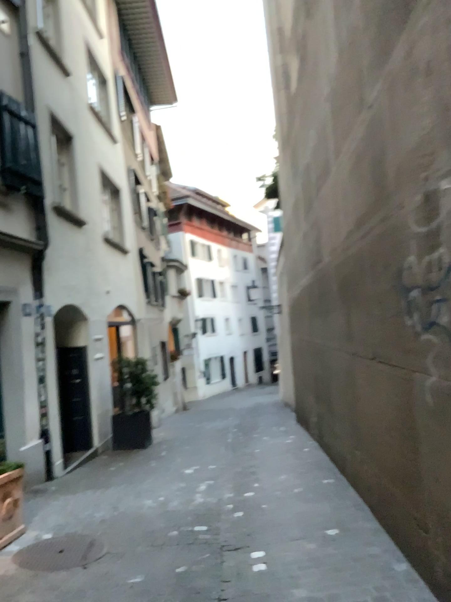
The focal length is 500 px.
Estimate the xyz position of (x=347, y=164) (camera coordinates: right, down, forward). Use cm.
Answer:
(99, -104, 406)

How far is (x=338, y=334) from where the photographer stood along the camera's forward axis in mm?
4941

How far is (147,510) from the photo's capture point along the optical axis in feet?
15.5

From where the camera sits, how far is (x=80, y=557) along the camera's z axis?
145 inches

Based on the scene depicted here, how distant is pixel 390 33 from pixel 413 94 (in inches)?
21.5

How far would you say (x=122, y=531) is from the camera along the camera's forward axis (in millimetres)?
4188

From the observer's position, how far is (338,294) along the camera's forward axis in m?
4.80

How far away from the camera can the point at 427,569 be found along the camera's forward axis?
272 centimetres

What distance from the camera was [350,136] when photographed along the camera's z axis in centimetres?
392

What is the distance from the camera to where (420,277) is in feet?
8.13

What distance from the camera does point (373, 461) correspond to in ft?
12.5

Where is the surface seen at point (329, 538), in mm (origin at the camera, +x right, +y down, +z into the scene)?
(750, 1751, 3623)

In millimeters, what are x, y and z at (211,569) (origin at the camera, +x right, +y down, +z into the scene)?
(-86, 1798, 3307)

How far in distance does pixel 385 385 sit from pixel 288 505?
1770mm

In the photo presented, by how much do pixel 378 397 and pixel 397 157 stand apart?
1.69m

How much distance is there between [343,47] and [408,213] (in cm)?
205
